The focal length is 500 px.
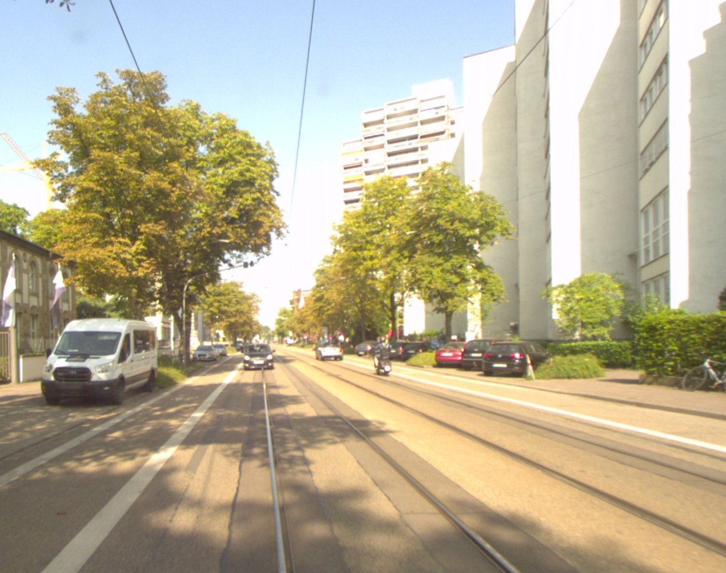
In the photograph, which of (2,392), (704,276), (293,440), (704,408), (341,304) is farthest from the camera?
(341,304)

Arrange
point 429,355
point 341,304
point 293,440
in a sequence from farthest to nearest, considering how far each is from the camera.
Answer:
point 341,304 → point 429,355 → point 293,440

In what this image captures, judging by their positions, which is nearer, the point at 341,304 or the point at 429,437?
the point at 429,437

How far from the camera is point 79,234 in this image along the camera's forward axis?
16155 mm

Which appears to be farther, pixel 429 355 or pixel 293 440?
pixel 429 355

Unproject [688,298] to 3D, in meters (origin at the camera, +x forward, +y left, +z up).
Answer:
(24.73, -12.98, -0.72)

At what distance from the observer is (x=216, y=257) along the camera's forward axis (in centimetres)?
2969

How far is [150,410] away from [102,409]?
4.62 feet

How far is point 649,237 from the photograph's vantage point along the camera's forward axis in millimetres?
32022

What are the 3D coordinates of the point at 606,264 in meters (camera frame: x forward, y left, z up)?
(32.37, -12.89, 0.97)

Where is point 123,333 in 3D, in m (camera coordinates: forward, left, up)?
(13.03, 6.77, -1.26)

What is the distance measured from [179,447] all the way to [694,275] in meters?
23.8

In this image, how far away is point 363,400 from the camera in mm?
13208

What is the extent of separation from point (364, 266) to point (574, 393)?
2886cm

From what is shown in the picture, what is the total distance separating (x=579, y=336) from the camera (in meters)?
32.3

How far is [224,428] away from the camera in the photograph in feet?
30.2

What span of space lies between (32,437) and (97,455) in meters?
2.37

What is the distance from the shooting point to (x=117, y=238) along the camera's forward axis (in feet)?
65.4

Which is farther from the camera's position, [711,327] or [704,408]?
[711,327]

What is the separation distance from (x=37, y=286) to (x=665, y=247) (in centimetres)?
3477

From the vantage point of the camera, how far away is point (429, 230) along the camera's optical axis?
31053 millimetres

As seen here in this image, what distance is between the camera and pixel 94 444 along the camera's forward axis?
7714 mm

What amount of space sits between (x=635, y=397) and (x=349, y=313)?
59596mm
